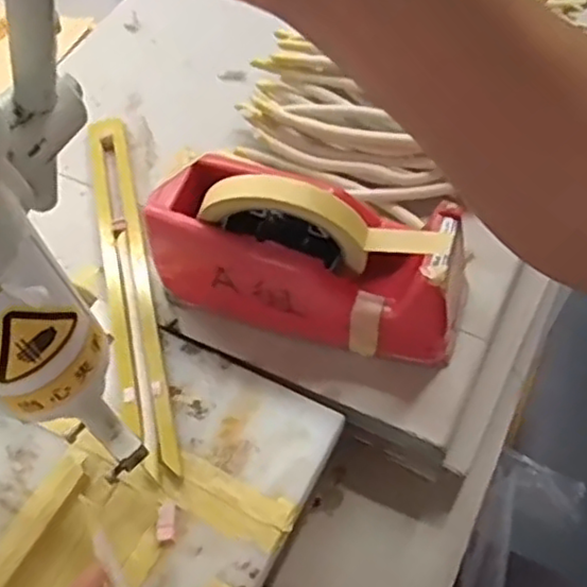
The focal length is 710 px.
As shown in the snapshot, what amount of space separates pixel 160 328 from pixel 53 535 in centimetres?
14.4

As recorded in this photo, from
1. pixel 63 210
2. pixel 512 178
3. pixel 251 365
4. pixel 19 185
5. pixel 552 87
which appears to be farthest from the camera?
pixel 63 210

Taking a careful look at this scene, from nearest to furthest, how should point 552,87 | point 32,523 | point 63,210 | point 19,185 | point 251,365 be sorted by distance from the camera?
point 552,87
point 19,185
point 32,523
point 251,365
point 63,210

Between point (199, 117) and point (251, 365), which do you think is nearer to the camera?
point (251, 365)

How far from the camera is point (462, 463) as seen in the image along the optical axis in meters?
0.456

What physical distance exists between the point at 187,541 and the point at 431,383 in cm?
17.7

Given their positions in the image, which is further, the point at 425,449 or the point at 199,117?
the point at 199,117

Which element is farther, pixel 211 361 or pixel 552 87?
pixel 211 361

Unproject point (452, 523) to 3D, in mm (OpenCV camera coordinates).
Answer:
(106, 153, 474)

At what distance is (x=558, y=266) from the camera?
29.0 centimetres

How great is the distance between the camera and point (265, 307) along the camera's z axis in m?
0.454

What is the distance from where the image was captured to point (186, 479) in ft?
1.443

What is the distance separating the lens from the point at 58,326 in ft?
0.934

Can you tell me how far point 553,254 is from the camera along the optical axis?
28.3 centimetres

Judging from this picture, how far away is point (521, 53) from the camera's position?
0.216 meters

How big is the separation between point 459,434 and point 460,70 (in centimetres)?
29.5

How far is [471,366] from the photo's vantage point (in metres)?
0.463

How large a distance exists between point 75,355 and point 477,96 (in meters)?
0.194

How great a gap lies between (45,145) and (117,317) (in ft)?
0.659

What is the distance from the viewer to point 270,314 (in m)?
0.461

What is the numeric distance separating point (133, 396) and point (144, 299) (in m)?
0.073

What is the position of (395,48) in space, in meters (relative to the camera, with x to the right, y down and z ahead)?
(0.031, -0.075, 0.211)

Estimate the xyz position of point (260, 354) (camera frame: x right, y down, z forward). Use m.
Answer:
(-0.022, 0.040, 0.479)
